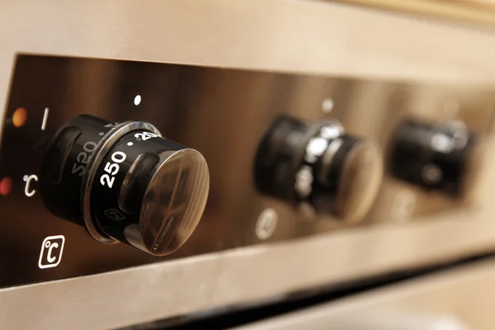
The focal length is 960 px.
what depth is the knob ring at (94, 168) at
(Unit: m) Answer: roughly 0.371 m
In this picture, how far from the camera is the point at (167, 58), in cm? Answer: roughly 40.0 cm
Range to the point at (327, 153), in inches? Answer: roughly 17.9 in
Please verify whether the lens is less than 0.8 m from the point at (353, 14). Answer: yes
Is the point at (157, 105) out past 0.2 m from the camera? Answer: yes
